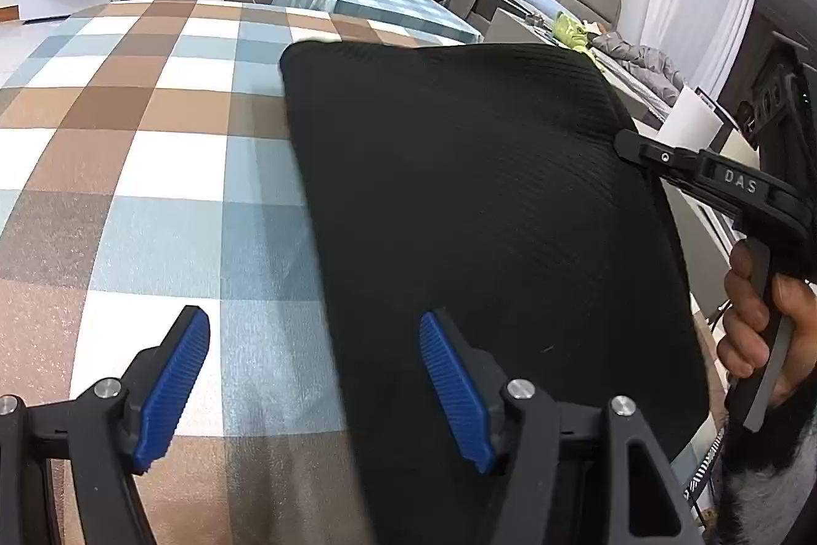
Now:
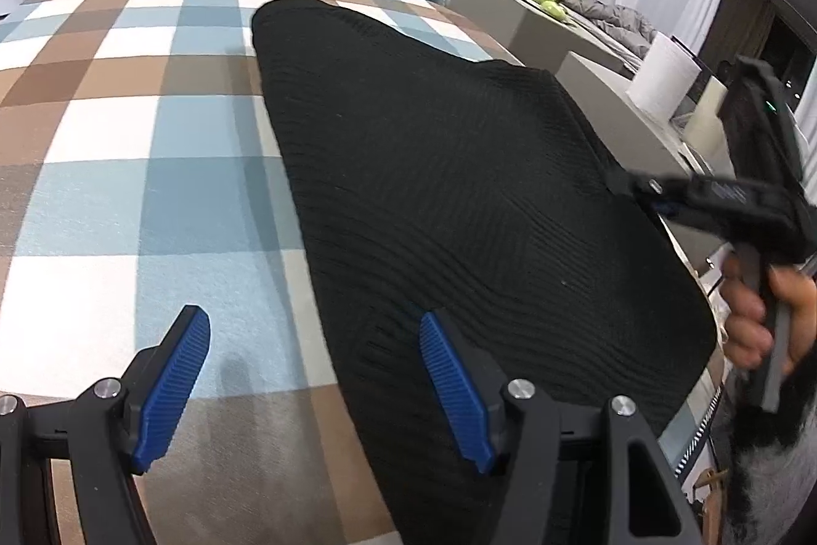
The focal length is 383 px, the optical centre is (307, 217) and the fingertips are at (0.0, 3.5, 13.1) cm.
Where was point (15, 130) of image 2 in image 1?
[76, 154]
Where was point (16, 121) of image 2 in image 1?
[77, 145]
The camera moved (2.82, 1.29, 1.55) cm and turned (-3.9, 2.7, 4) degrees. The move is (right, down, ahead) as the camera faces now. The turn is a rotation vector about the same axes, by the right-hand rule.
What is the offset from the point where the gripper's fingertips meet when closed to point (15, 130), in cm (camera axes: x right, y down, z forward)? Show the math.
Same point in image 1: (76, 154)
Lens distortion: too large to triangulate
Depth ≈ 19.9 cm
Right of the camera ≈ -19.8 cm
Down from the camera ≈ -5.9 cm
From the fingertips = (right, down, depth) - fingertips = (-19.8, -5.9, 19.9) - (0.0, 3.5, 13.1) = (-19.8, -9.4, 6.8) cm
Would the fingertips close on that exact spot? no
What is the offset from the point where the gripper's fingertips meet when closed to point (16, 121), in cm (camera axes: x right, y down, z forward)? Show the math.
Same point in image 1: (77, 145)
Lens distortion: too large to triangulate
Depth ≈ 20.5 cm
Right of the camera ≈ -20.4 cm
Down from the camera ≈ -6.7 cm
From the fingertips = (right, down, depth) - fingertips = (-20.4, -6.7, 20.5) - (0.0, 3.5, 13.1) = (-20.4, -10.2, 7.4) cm
Would the fingertips close on that exact spot? no
